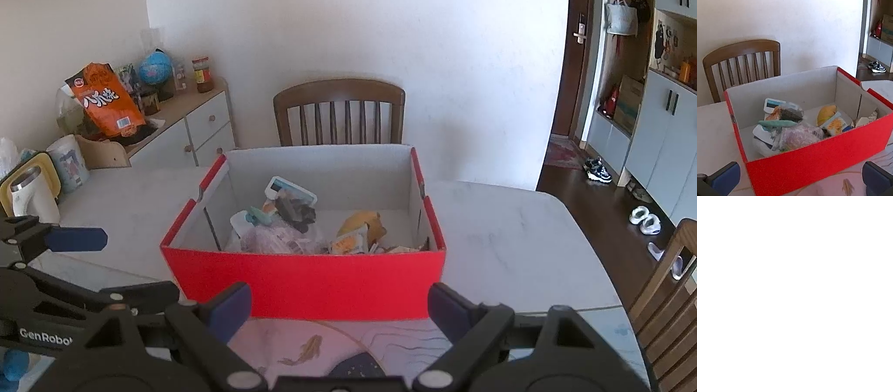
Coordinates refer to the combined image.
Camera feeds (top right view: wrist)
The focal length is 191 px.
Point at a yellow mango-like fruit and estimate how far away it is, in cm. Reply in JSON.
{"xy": [826, 113], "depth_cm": 40.9}
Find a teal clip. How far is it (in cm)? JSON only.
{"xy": [778, 124], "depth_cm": 34.3}
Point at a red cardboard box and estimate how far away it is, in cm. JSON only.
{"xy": [819, 159], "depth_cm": 28.1}
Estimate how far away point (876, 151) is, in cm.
36.6
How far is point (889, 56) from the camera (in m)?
2.51
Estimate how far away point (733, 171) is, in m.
0.12
